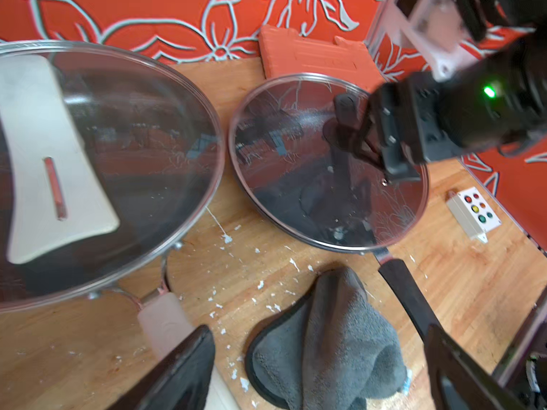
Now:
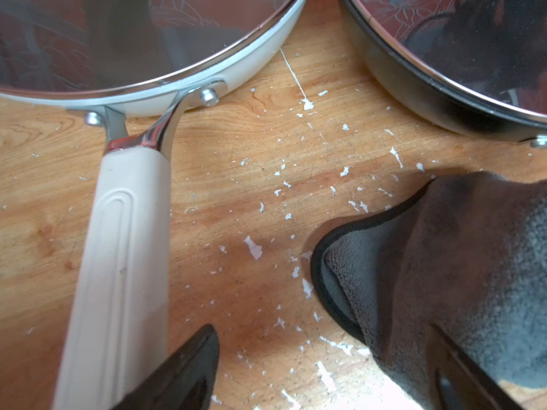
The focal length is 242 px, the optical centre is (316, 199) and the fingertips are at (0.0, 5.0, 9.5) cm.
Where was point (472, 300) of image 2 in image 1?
[332, 363]
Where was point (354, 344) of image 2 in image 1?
out of view
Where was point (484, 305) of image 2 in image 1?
[336, 365]
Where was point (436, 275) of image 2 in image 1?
[320, 350]
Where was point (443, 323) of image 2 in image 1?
[323, 380]
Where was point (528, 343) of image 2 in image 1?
[357, 378]
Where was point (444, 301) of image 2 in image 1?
[322, 367]
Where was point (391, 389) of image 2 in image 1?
out of view
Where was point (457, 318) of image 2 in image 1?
[328, 375]
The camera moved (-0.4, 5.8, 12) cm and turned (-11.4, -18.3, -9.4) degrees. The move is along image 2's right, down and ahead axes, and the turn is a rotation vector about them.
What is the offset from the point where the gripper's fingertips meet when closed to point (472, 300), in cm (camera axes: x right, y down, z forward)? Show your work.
In image 1: (332, 363)
Lens distortion: small
Corrected for the turn = (332, 363) rotated by (11.4, 18.3, 9.4) degrees = (385, 313)
Parallax in x = 385 - 472 = -87 px
Pixels from centre = 385 - 316 = 69 px
Depth = (focal length * move right - pixels from centre * move ahead) / parallax = (242 * (-0.4) - 69 * 12) / (-87) = (-96.8 - 828) / (-87) = -924.8 / (-87) = 10.6 cm
Right of the camera ~ 6.8 cm
Down from the camera ~ 4.2 cm
Offset = (right, down, depth) - fingertips = (6.8, 4.2, 10.6) - (0.0, 5.0, 9.5) = (6.8, -0.8, 1.1) cm
Between the fingers? no
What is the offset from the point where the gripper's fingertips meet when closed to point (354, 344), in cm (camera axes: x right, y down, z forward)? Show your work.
In image 1: out of view, so can't triangulate
Depth by eye ~ 18.1 cm
Right of the camera ~ 2.8 cm
Down from the camera ~ 10.2 cm
Offset = (right, down, depth) - fingertips = (2.8, 10.2, 18.1) - (0.0, 5.0, 9.5) = (2.8, 5.2, 8.6) cm
Between the fingers? no
